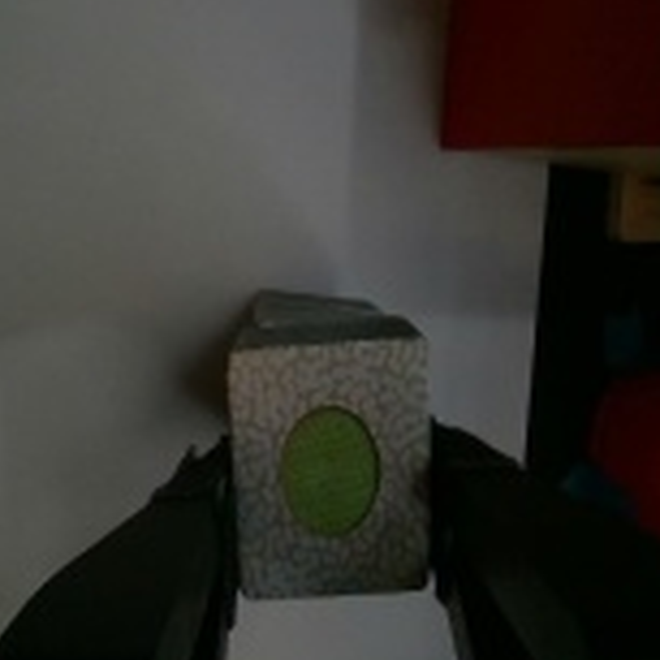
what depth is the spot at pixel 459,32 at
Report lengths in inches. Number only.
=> 9.6
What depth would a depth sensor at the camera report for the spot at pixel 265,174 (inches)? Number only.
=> 8.6
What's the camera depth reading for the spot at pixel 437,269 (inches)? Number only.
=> 10.2
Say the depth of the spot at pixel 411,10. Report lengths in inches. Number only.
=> 9.4
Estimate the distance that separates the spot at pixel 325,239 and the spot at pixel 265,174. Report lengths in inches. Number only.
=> 1.1
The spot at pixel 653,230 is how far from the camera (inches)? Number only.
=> 12.0
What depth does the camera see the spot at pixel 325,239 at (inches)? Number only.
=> 9.2
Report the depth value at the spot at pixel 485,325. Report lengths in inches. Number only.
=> 10.8
